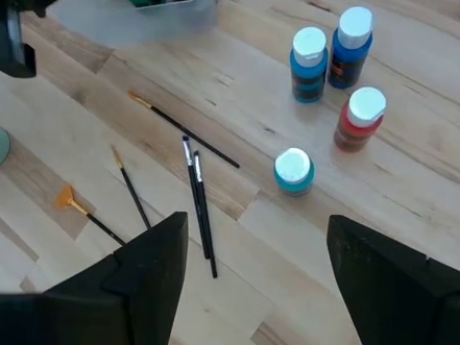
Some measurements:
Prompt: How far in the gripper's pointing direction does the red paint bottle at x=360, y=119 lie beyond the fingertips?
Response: About 16.2 cm.

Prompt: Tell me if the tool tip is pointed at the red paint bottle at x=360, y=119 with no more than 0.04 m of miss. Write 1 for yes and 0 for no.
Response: 0

